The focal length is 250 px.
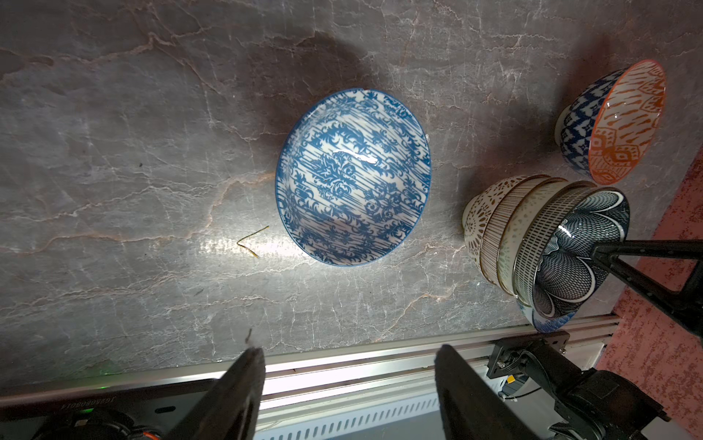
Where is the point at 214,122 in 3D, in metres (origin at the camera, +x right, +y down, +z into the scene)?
(-0.098, -0.065, 0.180)

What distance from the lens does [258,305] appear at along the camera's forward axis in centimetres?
23.7

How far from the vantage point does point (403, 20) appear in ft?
0.671

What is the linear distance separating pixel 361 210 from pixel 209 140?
5.16 inches

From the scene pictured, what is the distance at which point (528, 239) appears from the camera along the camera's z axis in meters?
0.196

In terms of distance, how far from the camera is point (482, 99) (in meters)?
0.255

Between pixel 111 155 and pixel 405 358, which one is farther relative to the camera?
pixel 405 358

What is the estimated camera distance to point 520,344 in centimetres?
41.4

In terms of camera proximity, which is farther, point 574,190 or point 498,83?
point 498,83

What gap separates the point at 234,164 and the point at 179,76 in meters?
0.062

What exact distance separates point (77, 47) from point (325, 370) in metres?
0.330

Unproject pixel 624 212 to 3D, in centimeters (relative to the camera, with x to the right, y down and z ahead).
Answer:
(24.2, -0.5, 21.6)

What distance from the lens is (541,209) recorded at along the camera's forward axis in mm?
196

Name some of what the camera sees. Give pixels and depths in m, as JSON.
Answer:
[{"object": "orange-red bowl", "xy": [623, 122], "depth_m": 0.298}, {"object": "scroll-pattern blue bowl", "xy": [353, 176], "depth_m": 0.221}]

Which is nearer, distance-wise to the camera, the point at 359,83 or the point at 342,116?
the point at 342,116

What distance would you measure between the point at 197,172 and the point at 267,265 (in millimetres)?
92

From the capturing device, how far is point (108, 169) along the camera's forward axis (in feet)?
0.548

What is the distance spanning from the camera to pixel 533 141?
30.0cm
